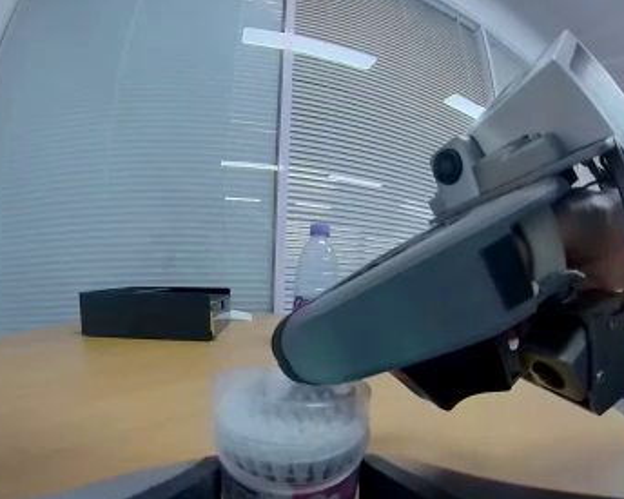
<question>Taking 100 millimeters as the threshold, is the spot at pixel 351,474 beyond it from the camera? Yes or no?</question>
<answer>no</answer>
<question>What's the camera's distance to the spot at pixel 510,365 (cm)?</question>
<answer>Roughly 11.7 centimeters from the viewpoint.</answer>
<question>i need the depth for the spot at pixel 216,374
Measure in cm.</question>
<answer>Around 28.1 centimeters.</answer>
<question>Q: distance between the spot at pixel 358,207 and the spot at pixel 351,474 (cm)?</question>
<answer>Roughly 98.0 centimeters.</answer>
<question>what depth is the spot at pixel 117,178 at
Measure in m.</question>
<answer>Depth: 0.732 meters.</answer>
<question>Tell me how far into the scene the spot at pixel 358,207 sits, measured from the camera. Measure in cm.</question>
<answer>I'd estimate 100.8 centimeters.</answer>
